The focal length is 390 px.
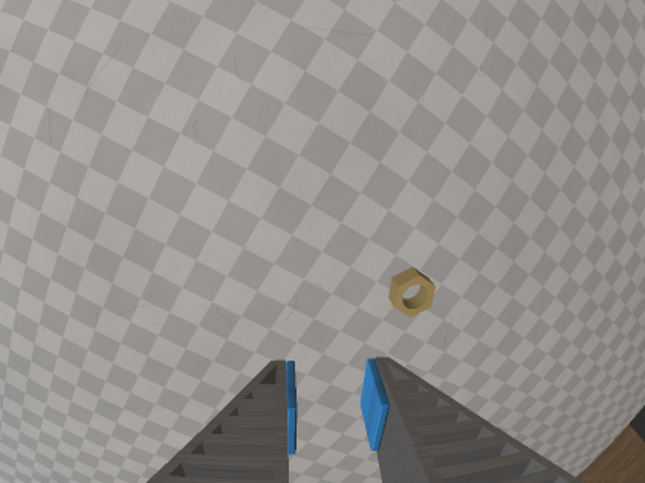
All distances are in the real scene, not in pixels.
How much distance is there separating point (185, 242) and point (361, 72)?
87 millimetres

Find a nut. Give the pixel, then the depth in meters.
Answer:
(418, 298), 0.155 meters

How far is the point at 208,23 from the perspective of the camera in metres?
0.111

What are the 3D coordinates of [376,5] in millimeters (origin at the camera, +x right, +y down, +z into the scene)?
(21, -81, 116)

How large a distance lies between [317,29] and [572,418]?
0.281m

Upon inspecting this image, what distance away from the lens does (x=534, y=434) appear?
0.214 meters

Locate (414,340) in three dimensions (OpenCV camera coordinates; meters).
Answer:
(0.042, 0.043, 0.166)

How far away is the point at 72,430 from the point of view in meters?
0.160

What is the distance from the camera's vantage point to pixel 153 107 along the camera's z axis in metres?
0.117

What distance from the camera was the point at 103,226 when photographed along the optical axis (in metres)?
0.128

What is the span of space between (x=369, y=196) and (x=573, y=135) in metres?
0.100

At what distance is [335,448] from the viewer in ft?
0.609

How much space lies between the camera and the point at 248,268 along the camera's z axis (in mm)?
143

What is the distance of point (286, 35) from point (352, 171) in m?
0.052

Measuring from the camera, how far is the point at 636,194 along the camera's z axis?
0.160 meters

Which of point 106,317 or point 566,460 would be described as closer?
point 106,317
